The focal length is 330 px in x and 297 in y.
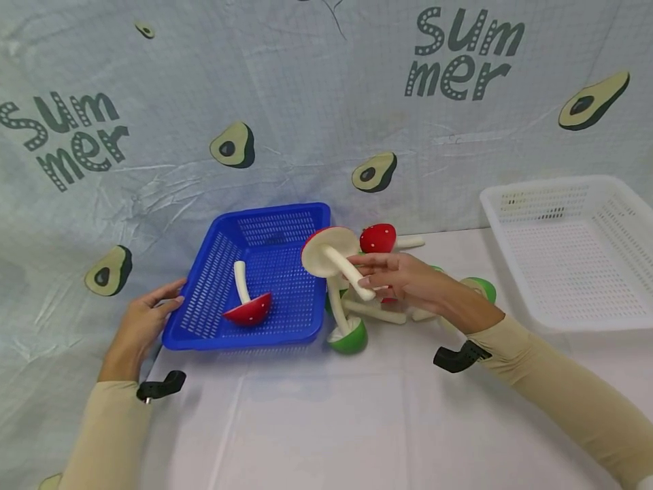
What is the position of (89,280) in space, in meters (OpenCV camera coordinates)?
(-0.376, 0.063, 0.558)

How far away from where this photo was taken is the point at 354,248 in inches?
20.84

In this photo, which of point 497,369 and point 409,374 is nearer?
point 497,369

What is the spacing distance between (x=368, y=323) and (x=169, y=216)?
462 millimetres

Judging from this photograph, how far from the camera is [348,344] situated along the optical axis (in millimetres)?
545

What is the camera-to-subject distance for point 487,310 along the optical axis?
0.382 m

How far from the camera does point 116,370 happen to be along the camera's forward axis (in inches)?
18.81

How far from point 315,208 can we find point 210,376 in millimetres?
405

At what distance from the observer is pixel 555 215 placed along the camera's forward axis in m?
0.645

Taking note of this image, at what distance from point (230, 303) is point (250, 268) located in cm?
10.0

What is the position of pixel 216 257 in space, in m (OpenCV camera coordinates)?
(-0.227, 0.029, 0.701)

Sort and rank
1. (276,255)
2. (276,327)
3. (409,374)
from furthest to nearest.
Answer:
(276,255)
(276,327)
(409,374)

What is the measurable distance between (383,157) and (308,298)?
1.098 ft

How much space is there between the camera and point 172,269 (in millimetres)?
747

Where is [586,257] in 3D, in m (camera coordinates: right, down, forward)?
(0.507, 0.027, 0.589)

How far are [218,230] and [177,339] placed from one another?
0.893 ft

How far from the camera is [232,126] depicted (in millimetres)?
583

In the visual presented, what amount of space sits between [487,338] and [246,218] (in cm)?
56.3

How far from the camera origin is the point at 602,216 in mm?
603

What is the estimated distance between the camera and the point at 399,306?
60.4cm

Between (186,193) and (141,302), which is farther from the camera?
(186,193)

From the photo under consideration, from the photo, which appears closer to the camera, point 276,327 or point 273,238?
point 276,327

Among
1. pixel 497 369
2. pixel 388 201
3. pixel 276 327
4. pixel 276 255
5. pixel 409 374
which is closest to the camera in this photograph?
pixel 497 369
